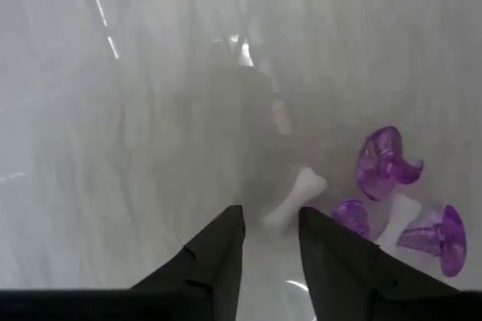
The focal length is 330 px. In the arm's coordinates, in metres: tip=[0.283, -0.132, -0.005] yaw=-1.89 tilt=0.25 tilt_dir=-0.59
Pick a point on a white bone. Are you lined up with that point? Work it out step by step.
White bone: pixel (294, 198)
Where the gripper would land: (271, 221)
Offset right in the image ~ 0.007 m
Offset up in the image ~ 0.008 m
Image right, in the arm's axes = (cos(yaw), sin(yaw)) = (cos(-1.89), sin(-1.89)) = (-0.314, -0.949)
Image up, in the arm's axes = (-sin(yaw), cos(yaw)) = (0.949, -0.314)
Move = offset right * image right + offset up * image up = 0.007 * (-0.314, -0.949) + 0.008 * (0.949, -0.314) = (0.005, -0.009) m
Goal = tip + move = (0.283, -0.132) + (0.005, -0.009) = (0.288, -0.141) m
Length of the move = sqrt(0.005**2 + (-0.009)**2) = 0.010 m
Lined up (within 0.02 m)? 0.010 < 0.02, so yes
